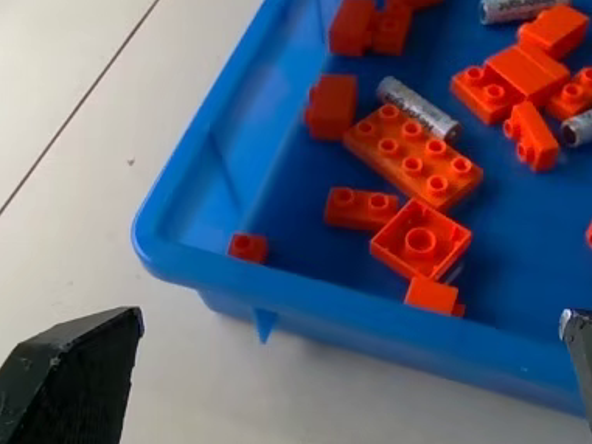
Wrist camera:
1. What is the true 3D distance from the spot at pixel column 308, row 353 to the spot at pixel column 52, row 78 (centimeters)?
About 20.6 centimeters.
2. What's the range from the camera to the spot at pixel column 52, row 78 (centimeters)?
Somewhere near 32.8 centimeters.
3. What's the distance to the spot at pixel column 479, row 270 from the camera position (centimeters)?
Approximately 24.4 centimeters.
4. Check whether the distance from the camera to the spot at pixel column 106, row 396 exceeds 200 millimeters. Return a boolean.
false
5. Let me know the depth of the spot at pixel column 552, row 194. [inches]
Estimated at 10.3 inches.
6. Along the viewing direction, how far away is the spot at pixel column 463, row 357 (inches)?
Somewhere near 6.9 inches.
